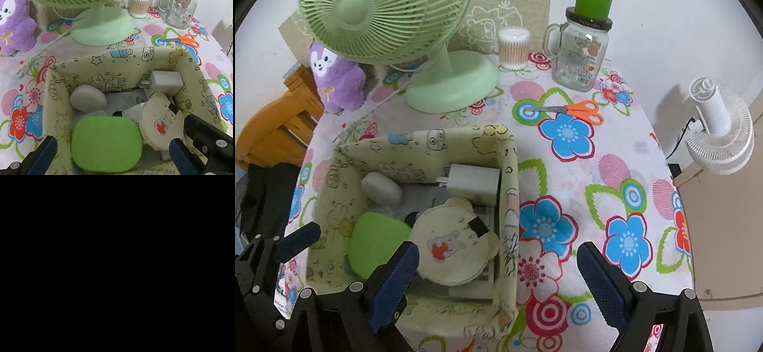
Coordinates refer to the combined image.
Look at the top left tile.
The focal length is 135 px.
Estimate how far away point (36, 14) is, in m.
0.31
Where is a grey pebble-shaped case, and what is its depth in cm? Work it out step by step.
Location: (88, 98)
Opposite edges: (72, 91), (104, 108)
Apparent span = √((104 - 72)² + (108 - 91)²) = 36 px
True span ≈ 5.4 cm
Depth = focal length · true span / apparent span = 135 · 5.4 / 36 = 20.2 cm
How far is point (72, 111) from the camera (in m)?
0.21
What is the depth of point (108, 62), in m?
0.16
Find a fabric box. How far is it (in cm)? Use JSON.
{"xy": [58, 103], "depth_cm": 15.6}
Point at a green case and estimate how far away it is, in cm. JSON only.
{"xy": [106, 144], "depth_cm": 16.2}
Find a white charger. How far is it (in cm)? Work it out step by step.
Location: (166, 82)
Opposite edges: (161, 92), (161, 70)
Apparent span = 92 - 70 = 22 px
True span ≈ 3.1 cm
Depth = focal length · true span / apparent span = 135 · 3.1 / 22 = 19.0 cm
